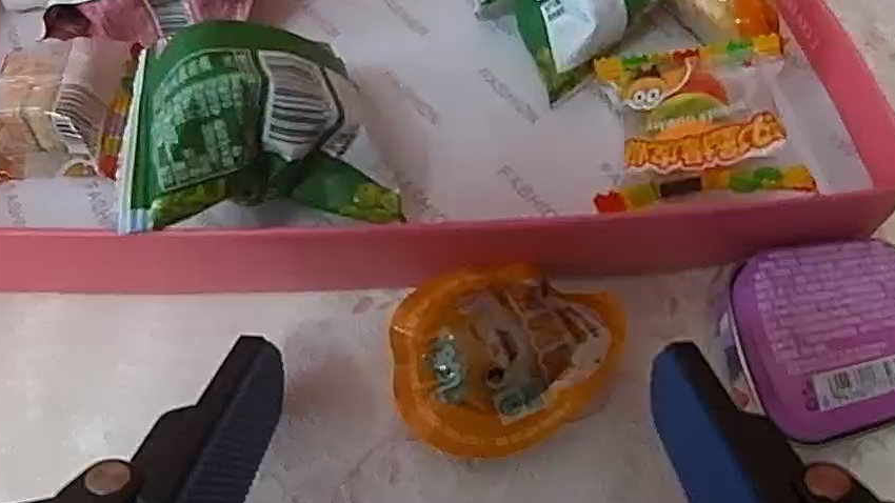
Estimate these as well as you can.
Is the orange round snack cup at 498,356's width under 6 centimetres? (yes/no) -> Yes
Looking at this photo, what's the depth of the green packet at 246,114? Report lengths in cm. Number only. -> 11.6
